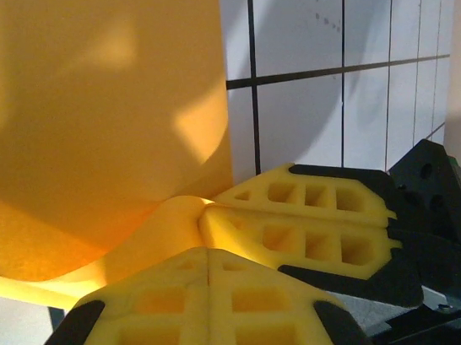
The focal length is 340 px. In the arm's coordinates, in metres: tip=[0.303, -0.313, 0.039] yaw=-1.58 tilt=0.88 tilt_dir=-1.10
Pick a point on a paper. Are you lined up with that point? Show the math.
Paper: pixel (83, 100)
Going straight down, the gripper lands at: (145, 241)
Gap right in the picture ≈ -0.019 m
Gap up in the picture ≈ 0.046 m
Picture right, in the arm's axes = (cos(yaw), sin(yaw)) = (cos(-1.58), sin(-1.58)) = (-0.009, -1.000)
Picture up, in the arm's axes = (-sin(yaw), cos(yaw)) = (1.000, -0.009)
Move = gap right × picture right + gap up × picture up = -0.019 × (-0.009, -1.000) + 0.046 × (1.000, -0.009) = (0.046, 0.019) m
Target = tip + move = (0.303, -0.313) + (0.046, 0.019) = (0.349, -0.294) m
Distance to move = √(0.046² + 0.019²) = 0.050 m
Lined up (within 0.02 m)? 0.050 ≥ 0.02, so no
